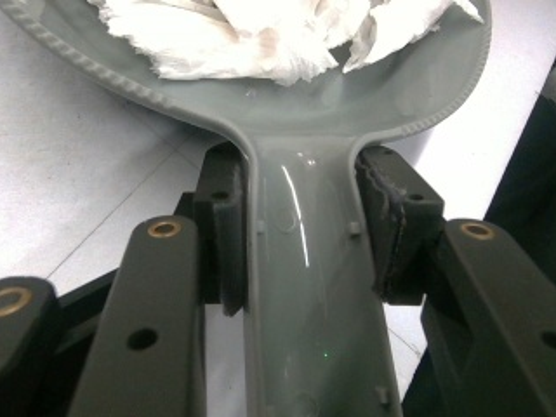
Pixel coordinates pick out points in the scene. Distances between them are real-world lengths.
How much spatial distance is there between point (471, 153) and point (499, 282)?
4.49 inches

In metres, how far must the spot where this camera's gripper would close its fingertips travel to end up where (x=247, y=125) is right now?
0.023

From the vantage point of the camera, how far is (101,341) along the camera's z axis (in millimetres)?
51

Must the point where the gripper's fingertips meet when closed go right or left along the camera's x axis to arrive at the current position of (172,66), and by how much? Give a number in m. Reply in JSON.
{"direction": "left", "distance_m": 0.034}

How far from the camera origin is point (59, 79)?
4.36 inches

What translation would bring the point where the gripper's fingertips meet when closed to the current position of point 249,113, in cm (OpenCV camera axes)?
(-1.3, -2.4, 0.7)

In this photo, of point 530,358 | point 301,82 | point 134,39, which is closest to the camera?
point 530,358

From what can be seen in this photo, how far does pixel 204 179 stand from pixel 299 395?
0.163ft

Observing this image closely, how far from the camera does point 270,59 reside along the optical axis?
115mm

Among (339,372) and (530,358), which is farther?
(339,372)

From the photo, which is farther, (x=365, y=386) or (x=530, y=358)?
(x=365, y=386)

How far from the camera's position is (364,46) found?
0.130m

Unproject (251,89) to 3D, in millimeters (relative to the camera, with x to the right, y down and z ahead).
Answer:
(-8, -37, 118)

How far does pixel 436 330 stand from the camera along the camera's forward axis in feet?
0.255

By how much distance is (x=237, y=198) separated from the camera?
0.081 meters

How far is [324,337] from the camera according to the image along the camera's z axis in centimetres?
7.6

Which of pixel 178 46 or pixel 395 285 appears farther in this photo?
pixel 178 46

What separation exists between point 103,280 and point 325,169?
2.24 inches

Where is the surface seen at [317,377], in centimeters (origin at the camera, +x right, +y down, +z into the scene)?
(0.7, 3.3, 7.2)

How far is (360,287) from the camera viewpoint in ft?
0.269

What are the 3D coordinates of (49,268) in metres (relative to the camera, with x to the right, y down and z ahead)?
(-0.059, 0.016, 0.097)

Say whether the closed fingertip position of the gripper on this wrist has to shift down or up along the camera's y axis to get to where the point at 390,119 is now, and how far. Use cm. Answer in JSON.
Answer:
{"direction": "up", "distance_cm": 2.4}

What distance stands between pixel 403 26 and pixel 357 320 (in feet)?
0.346

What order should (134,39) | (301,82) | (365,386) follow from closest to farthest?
(365,386)
(134,39)
(301,82)

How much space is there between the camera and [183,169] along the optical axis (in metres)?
0.117

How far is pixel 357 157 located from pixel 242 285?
0.149ft

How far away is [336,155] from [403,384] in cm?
8.0
